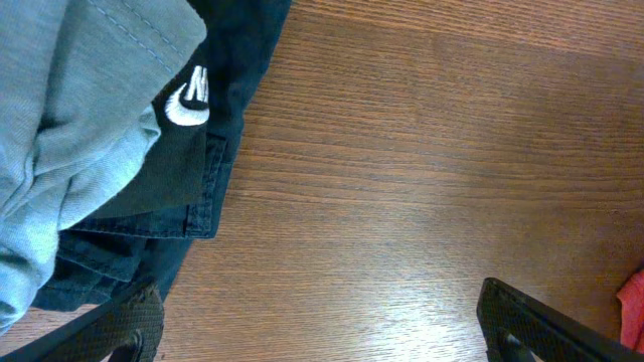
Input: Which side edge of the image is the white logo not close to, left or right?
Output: right
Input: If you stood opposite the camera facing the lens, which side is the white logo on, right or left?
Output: right
